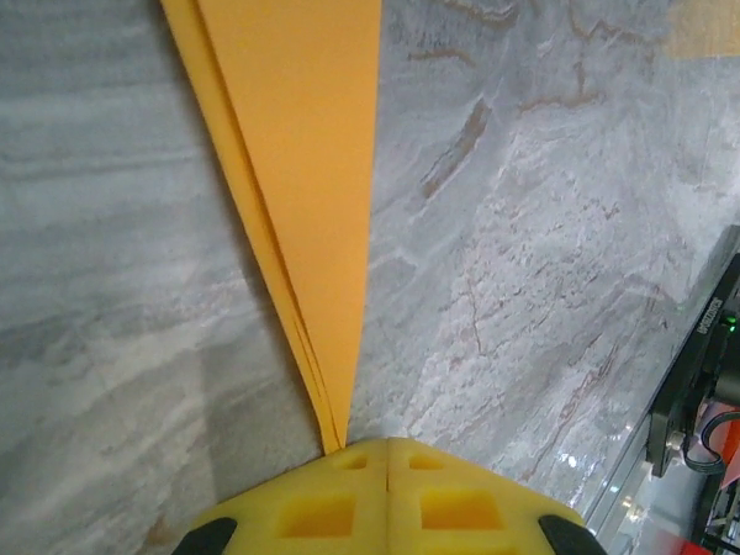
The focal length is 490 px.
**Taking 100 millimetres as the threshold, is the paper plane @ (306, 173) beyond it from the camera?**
No.

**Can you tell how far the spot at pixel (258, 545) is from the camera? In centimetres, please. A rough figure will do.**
6 centimetres.

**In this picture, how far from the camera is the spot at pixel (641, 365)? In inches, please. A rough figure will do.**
9 inches.

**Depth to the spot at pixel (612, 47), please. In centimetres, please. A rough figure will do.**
13 centimetres.

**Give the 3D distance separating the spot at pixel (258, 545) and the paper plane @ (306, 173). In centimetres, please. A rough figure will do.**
5 centimetres.

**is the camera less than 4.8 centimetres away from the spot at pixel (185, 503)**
No.

